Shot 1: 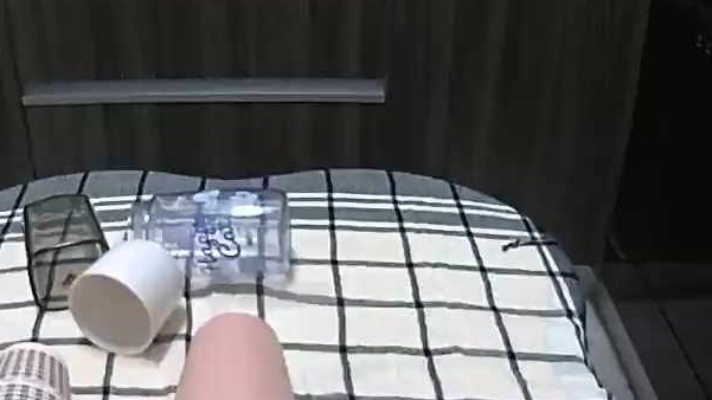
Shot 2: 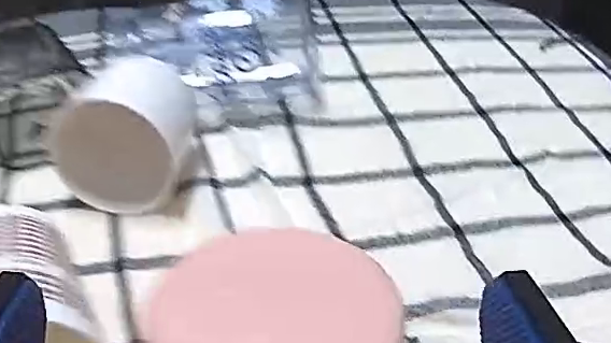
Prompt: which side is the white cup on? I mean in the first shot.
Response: left

